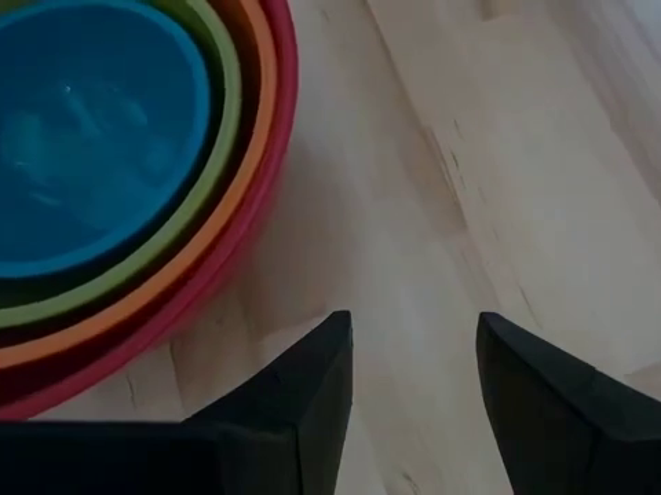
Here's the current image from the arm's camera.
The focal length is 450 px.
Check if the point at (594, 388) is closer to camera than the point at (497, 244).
Yes
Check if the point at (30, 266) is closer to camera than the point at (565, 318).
Yes
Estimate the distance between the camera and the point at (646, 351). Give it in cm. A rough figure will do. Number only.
23
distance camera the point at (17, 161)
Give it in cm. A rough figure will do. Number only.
25
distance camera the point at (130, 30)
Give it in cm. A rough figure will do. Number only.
24
